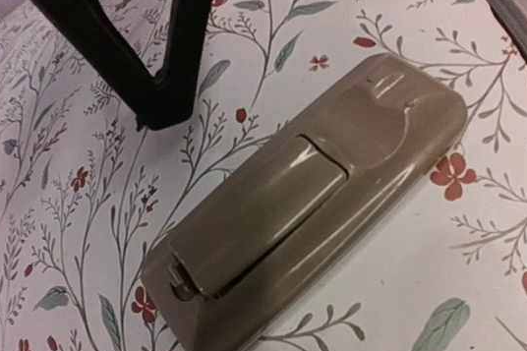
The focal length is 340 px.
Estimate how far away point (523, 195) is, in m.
0.104
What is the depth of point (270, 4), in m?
0.175
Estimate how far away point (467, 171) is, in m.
0.113
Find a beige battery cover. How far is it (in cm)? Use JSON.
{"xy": [275, 225], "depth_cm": 10.0}
